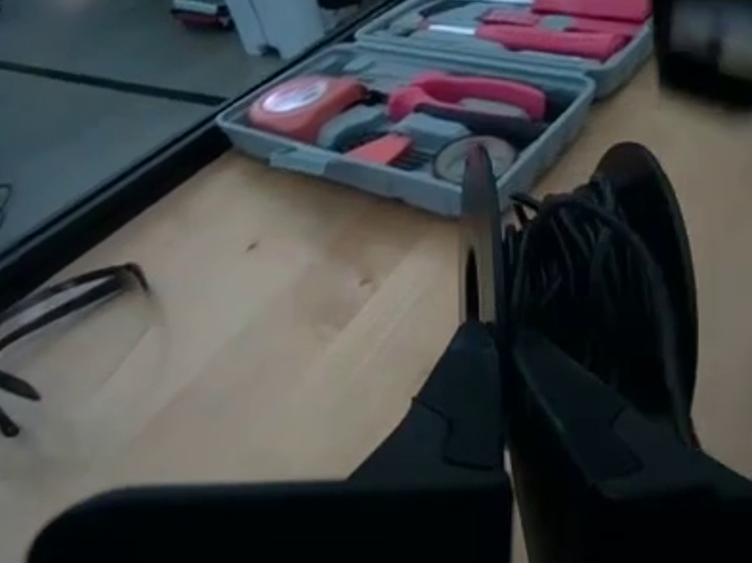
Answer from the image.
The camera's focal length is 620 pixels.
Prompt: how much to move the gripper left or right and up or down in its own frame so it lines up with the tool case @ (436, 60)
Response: left 2.1 centimetres, up 3.3 centimetres

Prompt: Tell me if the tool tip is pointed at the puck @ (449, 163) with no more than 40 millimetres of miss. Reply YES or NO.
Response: YES

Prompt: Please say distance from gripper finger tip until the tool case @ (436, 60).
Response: 32.5 centimetres

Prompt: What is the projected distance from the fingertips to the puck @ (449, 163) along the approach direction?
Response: 20.8 centimetres

